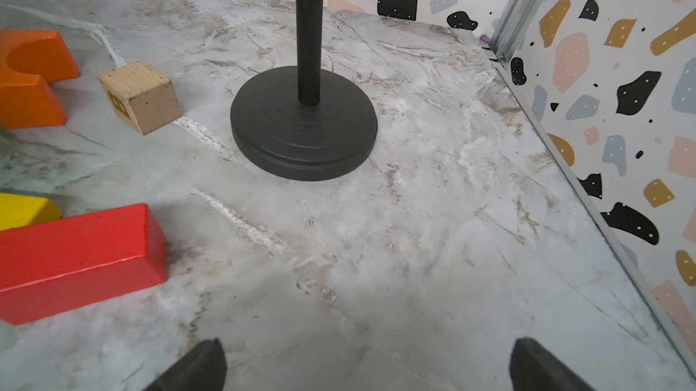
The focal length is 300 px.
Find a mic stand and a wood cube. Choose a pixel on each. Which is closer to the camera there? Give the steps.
Mic stand: pixel (304, 124), depth ≈ 21.3 cm
Wood cube: pixel (140, 97), depth ≈ 19.0 cm
Depths: 19.0 < 21.3
Answer: wood cube
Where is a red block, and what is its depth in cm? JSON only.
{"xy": [66, 259], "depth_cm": 12.4}
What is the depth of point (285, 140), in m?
0.203
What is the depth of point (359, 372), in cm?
14.6
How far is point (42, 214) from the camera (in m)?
0.151
